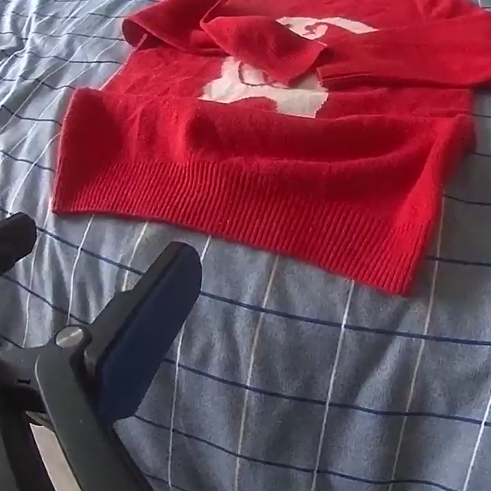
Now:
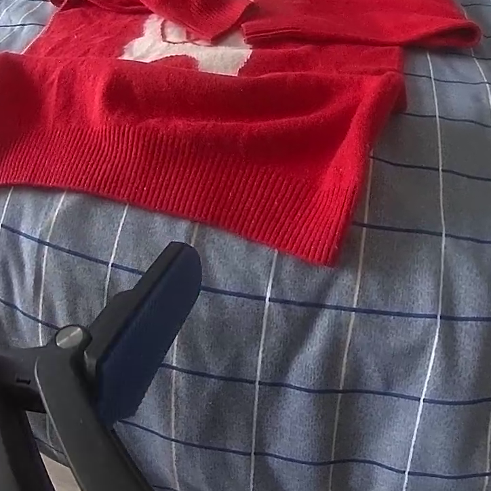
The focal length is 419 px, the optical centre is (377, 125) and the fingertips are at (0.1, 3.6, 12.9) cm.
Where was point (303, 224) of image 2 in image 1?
[379, 257]
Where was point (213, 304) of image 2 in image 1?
[291, 330]
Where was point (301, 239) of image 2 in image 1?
[377, 271]
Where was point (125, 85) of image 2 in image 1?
[208, 124]
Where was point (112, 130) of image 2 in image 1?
[195, 166]
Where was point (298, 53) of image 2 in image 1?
[372, 96]
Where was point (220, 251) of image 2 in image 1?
[300, 281]
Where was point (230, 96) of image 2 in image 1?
[309, 137]
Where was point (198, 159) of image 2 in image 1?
[280, 195]
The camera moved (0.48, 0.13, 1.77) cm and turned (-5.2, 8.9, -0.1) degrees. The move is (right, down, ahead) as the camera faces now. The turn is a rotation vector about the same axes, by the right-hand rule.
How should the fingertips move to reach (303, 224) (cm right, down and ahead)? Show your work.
In image 1: (379, 257)
Lens distortion: too large to triangulate
Depth: about 22.6 cm
Right of the camera: about -4.1 cm
Down from the camera: about 5.5 cm
From the fingertips = (right, down, depth) - fingertips = (-4.1, 5.5, 22.6) - (0.1, 3.6, 12.9) = (-4.2, 1.9, 9.7) cm
If I closed now, would that point be between the fingertips? no
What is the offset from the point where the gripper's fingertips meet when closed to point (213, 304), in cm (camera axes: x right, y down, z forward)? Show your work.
In image 1: (291, 330)
Lens distortion: too large to triangulate
Depth: about 19.8 cm
Right of the camera: about -8.8 cm
Down from the camera: about 9.6 cm
From the fingertips = (right, down, depth) - fingertips = (-8.8, 9.6, 19.8) - (0.1, 3.6, 12.9) = (-8.9, 6.0, 6.9) cm
If I closed now, would that point be between the fingertips? no
